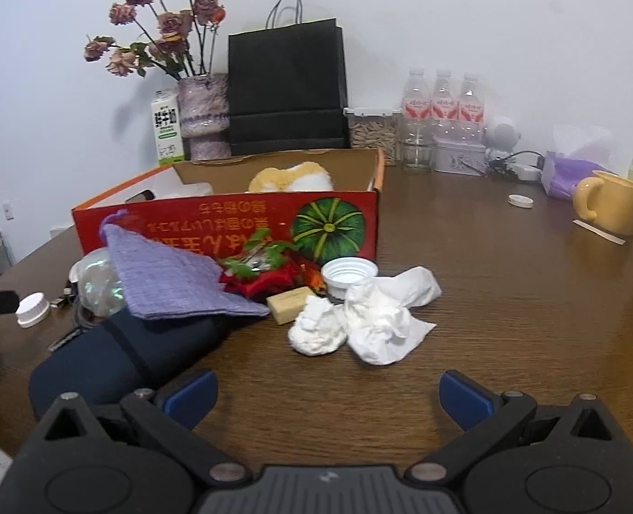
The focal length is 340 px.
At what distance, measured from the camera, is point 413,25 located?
0.638 m

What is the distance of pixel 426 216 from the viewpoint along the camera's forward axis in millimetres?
411

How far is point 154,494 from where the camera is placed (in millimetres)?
42

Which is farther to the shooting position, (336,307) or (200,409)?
(336,307)

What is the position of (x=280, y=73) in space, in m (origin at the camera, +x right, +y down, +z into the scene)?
(-0.080, -0.394, 0.656)

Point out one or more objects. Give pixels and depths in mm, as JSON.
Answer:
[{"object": "tissue pack", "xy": [568, 171], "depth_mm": 482}, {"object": "red cardboard box", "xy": [237, 221], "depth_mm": 281}, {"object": "yellow mug", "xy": [612, 203], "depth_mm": 353}, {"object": "purple cloth", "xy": [168, 281], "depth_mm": 203}, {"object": "dark blue pouch", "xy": [118, 357], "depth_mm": 166}, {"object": "tan block", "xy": [290, 302], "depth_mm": 232}]

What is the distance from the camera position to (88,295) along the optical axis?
0.705 ft

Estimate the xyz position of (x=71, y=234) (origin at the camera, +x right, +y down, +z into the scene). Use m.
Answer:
(-0.429, -0.050, 0.486)

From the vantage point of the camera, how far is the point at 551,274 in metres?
0.269

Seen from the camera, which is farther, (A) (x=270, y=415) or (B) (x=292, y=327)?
(B) (x=292, y=327)

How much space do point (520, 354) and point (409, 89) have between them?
2.218ft

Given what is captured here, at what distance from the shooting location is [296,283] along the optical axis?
0.268 metres

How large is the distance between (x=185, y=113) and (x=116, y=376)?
2.391 ft

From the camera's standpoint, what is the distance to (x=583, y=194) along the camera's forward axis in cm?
37.2

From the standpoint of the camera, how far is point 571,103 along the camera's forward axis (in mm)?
608

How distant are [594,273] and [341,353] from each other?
0.281 meters

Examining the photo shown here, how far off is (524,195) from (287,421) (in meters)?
0.543

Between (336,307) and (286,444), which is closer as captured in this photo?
(286,444)
